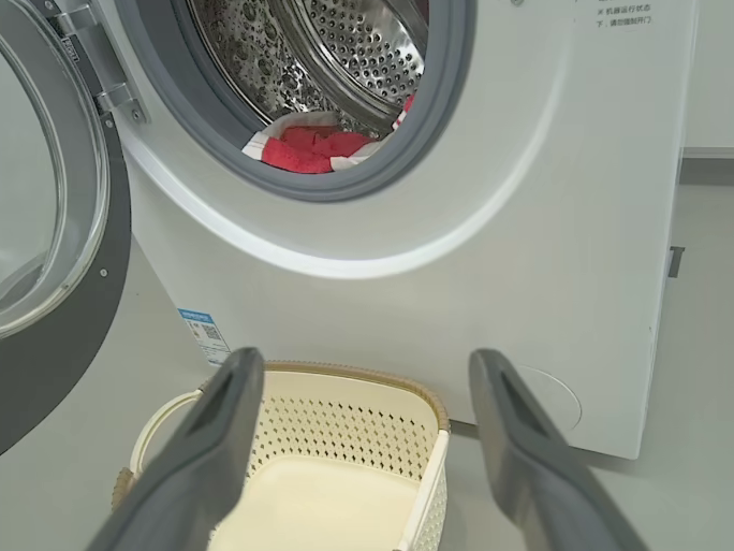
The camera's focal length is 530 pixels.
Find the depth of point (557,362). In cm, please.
45.3 centimetres or so.
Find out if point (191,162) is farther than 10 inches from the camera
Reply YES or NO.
YES
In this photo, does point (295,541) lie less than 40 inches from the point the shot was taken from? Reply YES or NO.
YES
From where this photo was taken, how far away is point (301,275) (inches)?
It's about 20.6 inches away.
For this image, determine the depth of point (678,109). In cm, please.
Roughly 32.1 centimetres.
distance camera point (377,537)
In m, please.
Point (377,537) sits about 0.462 metres away.
